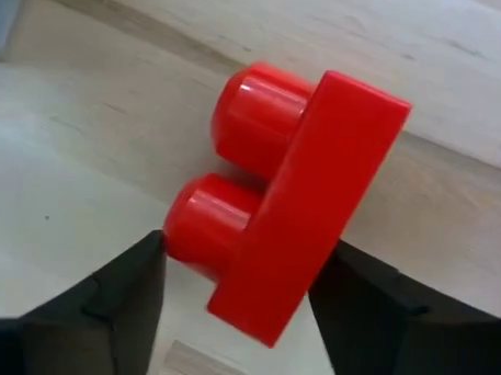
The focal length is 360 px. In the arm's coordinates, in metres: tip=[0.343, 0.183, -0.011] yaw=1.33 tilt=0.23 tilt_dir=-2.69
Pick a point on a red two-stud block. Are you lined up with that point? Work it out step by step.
Red two-stud block: at (292, 201)
Spot straight below the gripper: (234, 242)
Offset right in the image ≈ 0.014 m
Offset up in the image ≈ 0.019 m
Image right, in the arm's axes = (cos(yaw), sin(yaw)) = (cos(1.33), sin(1.33)) = (0.238, 0.971)
Image up, in the arm's axes = (-sin(yaw), cos(yaw)) = (-0.971, 0.238)
Move = offset right × image right + offset up × image up = 0.014 × (0.238, 0.971) + 0.019 × (-0.971, 0.238) = (-0.015, 0.018) m
Target = tip + move = (0.343, 0.183) + (-0.015, 0.018) = (0.328, 0.201) m
Distance to move = √((-0.015)² + 0.018²) = 0.023 m
Lined up (within 0.02 m)? 0.023 ≥ 0.02, so no
